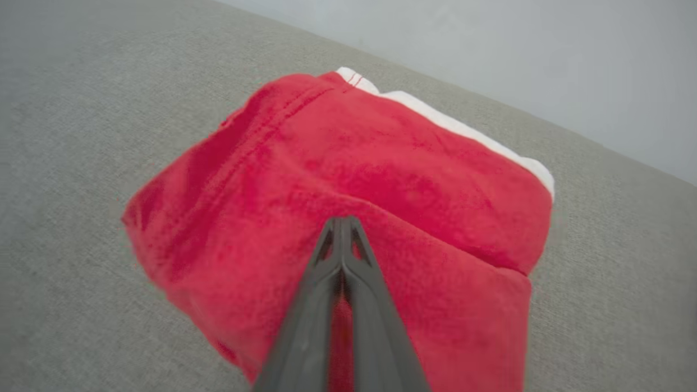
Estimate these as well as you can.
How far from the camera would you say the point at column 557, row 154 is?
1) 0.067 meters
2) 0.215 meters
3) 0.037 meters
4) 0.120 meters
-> 2
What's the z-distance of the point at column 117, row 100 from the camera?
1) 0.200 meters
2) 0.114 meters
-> 1
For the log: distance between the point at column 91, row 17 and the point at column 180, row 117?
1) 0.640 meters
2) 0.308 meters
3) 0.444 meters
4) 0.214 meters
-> 4
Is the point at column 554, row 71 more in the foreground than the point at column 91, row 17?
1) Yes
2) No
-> 2
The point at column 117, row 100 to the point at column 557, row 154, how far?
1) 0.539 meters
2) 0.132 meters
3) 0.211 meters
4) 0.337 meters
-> 4
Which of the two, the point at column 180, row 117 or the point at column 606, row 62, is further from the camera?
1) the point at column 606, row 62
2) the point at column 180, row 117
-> 1
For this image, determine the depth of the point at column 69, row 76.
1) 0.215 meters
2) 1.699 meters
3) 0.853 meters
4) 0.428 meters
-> 1
